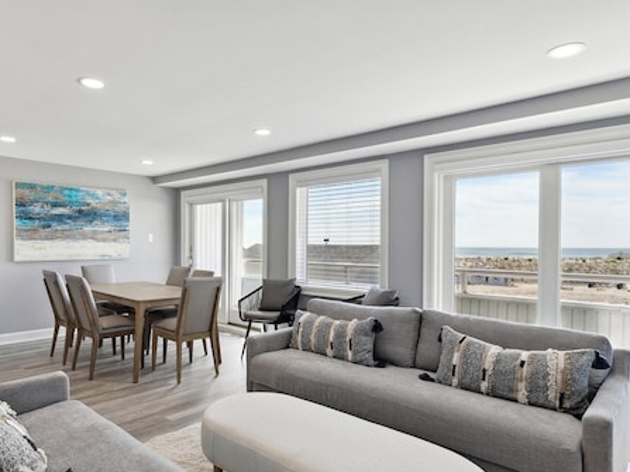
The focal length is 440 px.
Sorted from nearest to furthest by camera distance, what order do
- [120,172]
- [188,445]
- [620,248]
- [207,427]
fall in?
1. [207,427]
2. [188,445]
3. [620,248]
4. [120,172]

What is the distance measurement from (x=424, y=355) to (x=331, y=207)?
2.46m

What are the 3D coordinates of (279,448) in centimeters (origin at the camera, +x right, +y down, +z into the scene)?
(-15, 87, 174)

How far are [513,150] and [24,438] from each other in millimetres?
3717

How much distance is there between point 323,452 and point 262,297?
11.0 feet

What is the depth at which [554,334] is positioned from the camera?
8.31ft

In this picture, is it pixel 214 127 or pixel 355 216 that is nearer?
pixel 214 127

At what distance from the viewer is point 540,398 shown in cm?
226

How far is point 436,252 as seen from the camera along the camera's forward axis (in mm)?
4128

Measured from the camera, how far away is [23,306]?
17.1ft

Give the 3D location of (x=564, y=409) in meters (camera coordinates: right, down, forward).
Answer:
(1.21, 0.85, 2.21)

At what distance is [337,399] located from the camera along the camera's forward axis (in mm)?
2614

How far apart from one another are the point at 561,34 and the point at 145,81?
2355mm

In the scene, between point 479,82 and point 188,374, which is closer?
point 479,82

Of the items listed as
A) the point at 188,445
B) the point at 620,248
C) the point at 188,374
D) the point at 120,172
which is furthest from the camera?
the point at 120,172

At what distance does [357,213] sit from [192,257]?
3156 millimetres

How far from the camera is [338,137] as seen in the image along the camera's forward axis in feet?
14.3

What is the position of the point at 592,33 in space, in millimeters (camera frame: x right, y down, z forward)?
(1340, -983, 2277)

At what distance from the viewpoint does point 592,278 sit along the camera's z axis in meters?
3.46

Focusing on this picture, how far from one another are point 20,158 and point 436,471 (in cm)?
573

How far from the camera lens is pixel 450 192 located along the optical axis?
4163 mm

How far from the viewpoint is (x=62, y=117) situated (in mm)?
3517

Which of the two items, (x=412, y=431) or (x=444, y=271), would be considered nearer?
(x=412, y=431)
